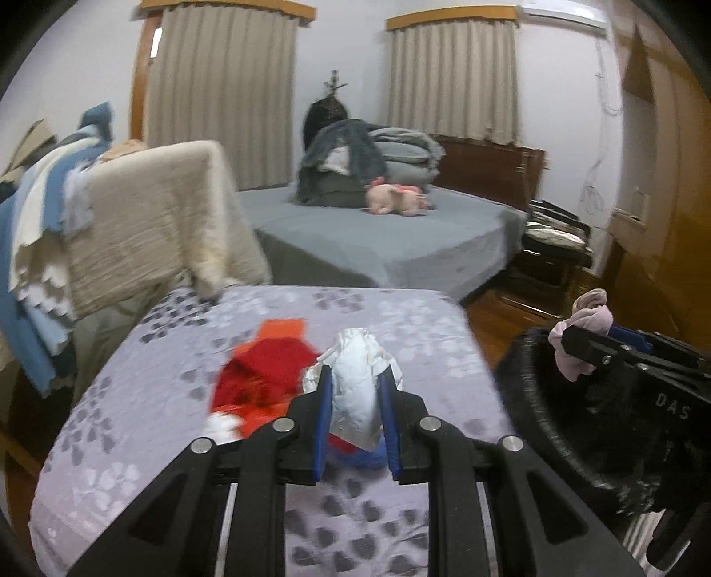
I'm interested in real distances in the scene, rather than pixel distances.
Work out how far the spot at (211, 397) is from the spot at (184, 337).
142 millimeters
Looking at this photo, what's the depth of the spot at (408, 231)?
1003 millimeters
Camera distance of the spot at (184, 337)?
363 millimeters
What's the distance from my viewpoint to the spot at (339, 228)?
998 millimeters
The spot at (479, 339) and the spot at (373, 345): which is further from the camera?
the spot at (479, 339)
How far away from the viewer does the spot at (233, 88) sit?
1696 millimeters
